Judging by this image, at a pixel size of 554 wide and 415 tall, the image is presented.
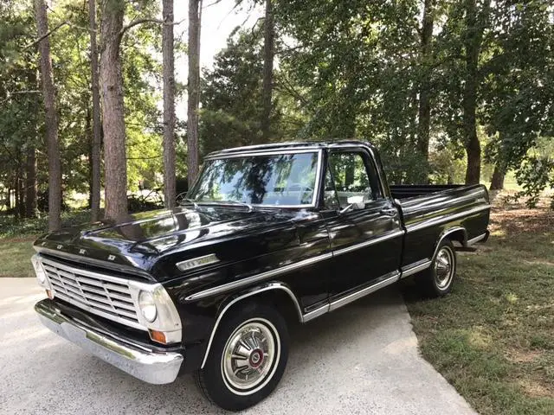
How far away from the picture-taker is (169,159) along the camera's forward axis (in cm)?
1148

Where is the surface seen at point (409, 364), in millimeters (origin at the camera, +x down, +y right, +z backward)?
(1410, 1185, -3666)

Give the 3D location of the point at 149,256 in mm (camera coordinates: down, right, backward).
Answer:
(309, -807, -2580)

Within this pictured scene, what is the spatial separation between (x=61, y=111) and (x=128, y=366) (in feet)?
59.7

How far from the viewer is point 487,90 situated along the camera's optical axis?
31.7ft

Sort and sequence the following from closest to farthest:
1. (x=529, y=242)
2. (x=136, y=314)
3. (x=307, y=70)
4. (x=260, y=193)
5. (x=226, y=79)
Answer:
1. (x=136, y=314)
2. (x=260, y=193)
3. (x=529, y=242)
4. (x=307, y=70)
5. (x=226, y=79)

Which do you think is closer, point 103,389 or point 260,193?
point 103,389

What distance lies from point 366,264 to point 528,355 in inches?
65.5

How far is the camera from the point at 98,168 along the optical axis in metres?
16.4

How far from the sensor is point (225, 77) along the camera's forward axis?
1972cm

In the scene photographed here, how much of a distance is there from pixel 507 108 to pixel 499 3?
2.81m

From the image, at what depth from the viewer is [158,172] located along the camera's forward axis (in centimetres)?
3089

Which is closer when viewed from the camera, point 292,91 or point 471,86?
point 471,86

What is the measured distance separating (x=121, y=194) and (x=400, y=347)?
6880mm

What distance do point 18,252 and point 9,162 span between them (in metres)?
8.62

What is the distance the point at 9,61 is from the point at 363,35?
9381 mm

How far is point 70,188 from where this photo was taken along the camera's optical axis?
22844 millimetres

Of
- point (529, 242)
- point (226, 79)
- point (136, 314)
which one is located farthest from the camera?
point (226, 79)

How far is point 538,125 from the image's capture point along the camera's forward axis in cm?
757

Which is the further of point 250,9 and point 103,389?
point 250,9

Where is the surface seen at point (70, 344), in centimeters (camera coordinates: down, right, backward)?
(145, -217, -430)

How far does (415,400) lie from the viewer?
3.09 meters

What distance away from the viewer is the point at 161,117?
22.0 metres
